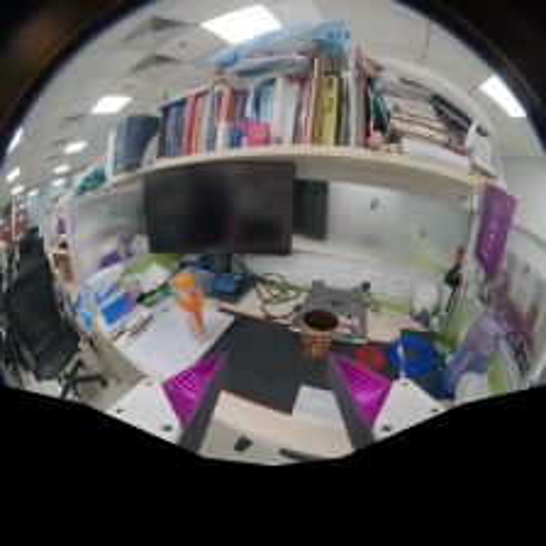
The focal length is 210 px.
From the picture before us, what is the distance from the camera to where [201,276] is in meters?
0.776

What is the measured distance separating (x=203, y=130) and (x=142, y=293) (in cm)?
60.8

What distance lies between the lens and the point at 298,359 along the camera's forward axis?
0.493 m

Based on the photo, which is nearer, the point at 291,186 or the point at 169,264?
the point at 291,186

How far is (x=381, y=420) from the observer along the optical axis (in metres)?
0.061

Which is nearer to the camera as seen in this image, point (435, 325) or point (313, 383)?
point (313, 383)

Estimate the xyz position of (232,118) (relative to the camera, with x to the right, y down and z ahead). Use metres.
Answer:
(-0.126, -0.465, 0.511)

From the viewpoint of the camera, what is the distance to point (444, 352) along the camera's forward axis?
0.437 m

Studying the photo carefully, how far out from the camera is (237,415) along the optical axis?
0.339 m

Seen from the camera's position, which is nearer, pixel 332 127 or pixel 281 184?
pixel 332 127

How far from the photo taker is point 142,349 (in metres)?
0.467

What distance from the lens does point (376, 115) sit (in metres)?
0.360

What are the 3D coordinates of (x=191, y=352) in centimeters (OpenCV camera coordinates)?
(-21.3, 20.6, 49.0)

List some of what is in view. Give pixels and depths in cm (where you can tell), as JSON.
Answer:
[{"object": "brown patterned cup", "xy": [320, 330]}, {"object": "orange bottle", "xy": [188, 298], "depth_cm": 44.8}, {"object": "dark grey mat", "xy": [274, 366], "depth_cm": 47.0}, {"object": "black office chair", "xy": [35, 322]}, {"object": "dark monitor", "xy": [220, 205], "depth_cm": 67.5}]

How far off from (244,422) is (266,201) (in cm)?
61.7

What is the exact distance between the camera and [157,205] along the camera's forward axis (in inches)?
26.50

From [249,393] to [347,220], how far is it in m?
0.603

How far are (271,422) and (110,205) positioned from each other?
79.7 centimetres
